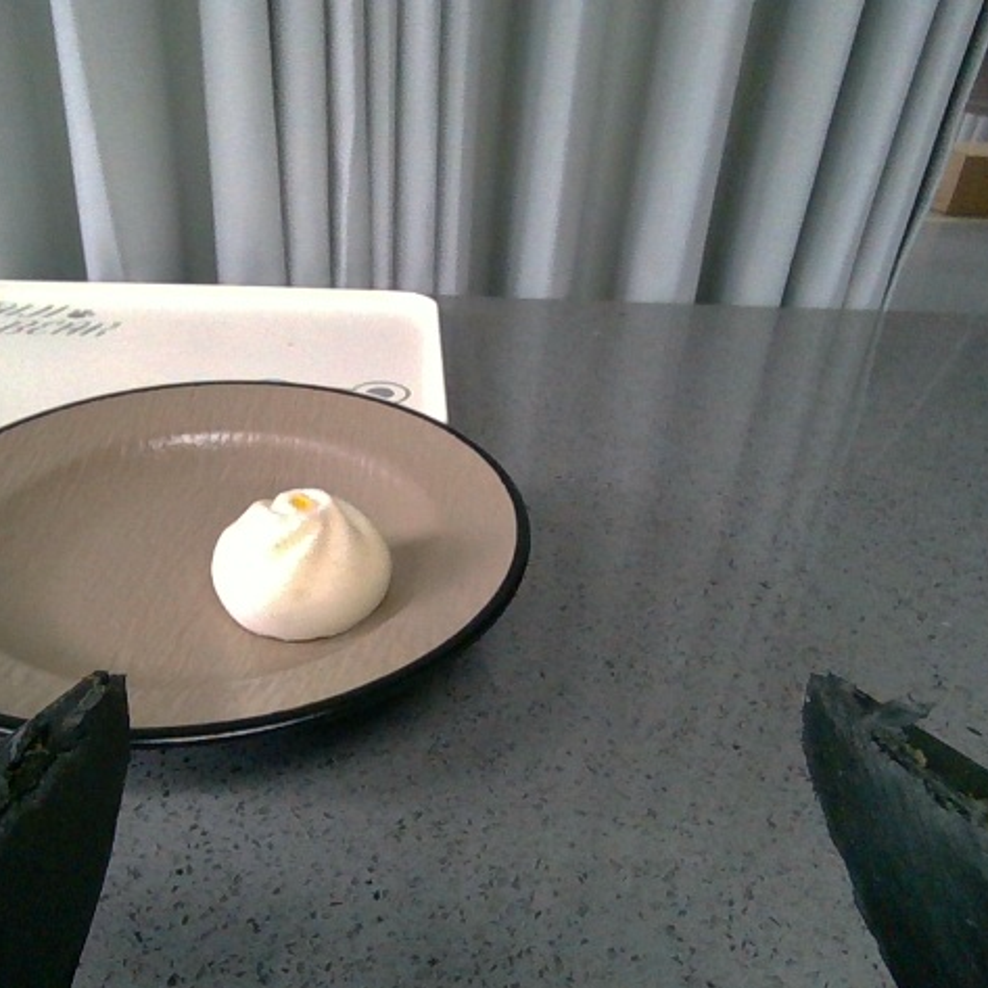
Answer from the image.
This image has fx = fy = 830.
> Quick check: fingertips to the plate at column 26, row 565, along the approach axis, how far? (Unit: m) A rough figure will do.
about 0.17 m
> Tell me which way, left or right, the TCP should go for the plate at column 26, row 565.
left
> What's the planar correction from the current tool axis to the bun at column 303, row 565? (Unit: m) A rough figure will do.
0.03 m to the left and 0.07 m down
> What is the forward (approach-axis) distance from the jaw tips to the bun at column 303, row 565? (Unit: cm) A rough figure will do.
about 14 cm
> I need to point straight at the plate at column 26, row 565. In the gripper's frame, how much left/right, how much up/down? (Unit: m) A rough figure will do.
0.14 m to the left and 0.10 m down
